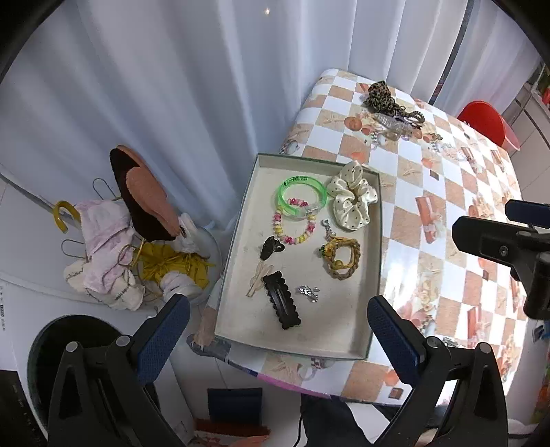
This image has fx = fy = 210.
The depth at pixel (201,81) is 37.2cm.
Between pixel (228,308) and the leopard scrunchie at (380,95), the nearer to the camera turns out to be pixel (228,308).
The offset in depth of pixel (401,101) relative to the shallow grey tray at (358,349) is 18.9cm.
Comparing pixel (115,289) and the black hair clip at (282,304), the smaller distance from the camera belongs to the black hair clip at (282,304).
The distance between the lens and the checked tablecloth table at (447,213) is 32.6cm.
The estimated depth of the cream dotted scrunchie at (352,201) from the camera is 32.1cm.
Between pixel (281,416) and pixel (347,239), the nearer to the camera turns out to be pixel (347,239).
Straight-line distance, the black hair clip at (282,304) to the shallow grey tray at (358,349): 13.2cm.
